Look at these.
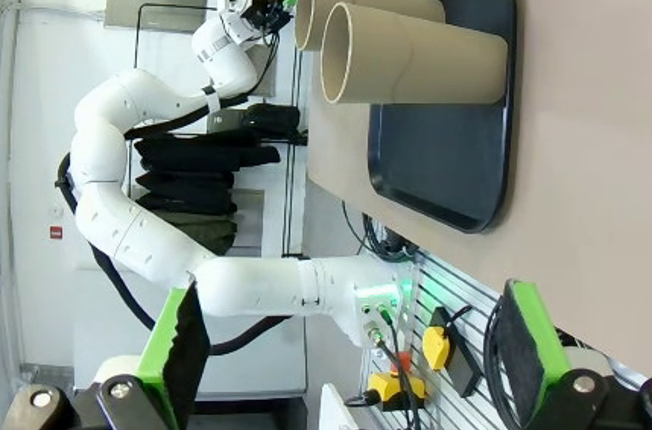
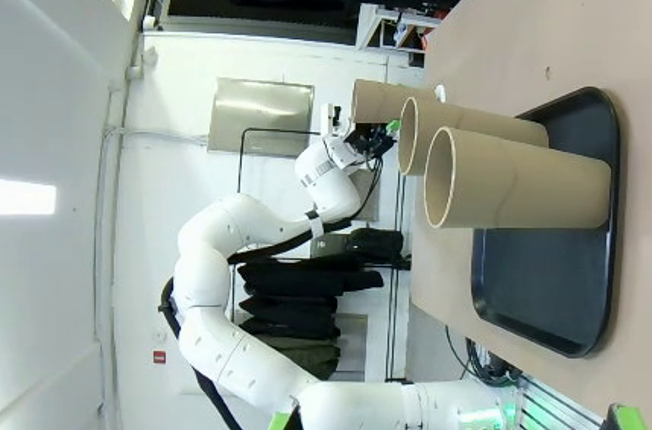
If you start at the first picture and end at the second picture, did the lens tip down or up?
up
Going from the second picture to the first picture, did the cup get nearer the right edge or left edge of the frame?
left edge
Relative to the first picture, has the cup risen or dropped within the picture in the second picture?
dropped
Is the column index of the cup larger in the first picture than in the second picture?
no
